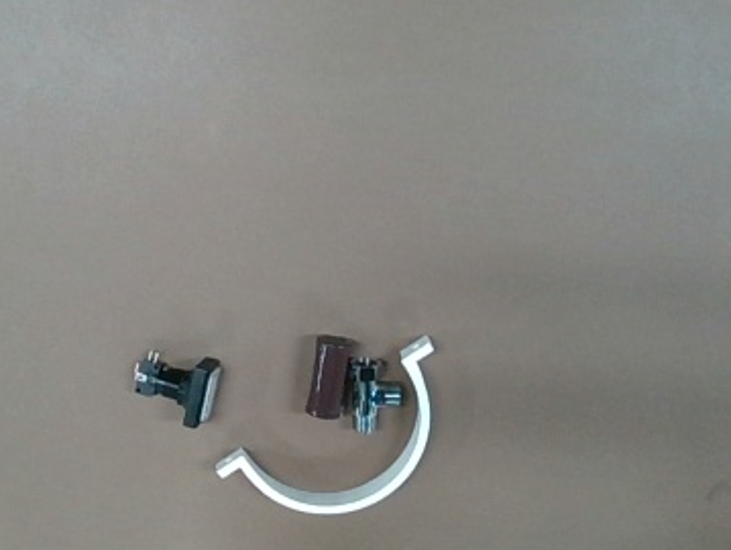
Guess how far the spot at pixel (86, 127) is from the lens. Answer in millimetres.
584 millimetres
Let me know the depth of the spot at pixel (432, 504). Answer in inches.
25.9 inches
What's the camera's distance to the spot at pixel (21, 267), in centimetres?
59.8 centimetres
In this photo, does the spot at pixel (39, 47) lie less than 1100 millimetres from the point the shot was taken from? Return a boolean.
True
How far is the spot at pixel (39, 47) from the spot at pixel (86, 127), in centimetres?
6.8 centimetres
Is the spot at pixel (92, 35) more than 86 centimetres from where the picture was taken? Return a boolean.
False
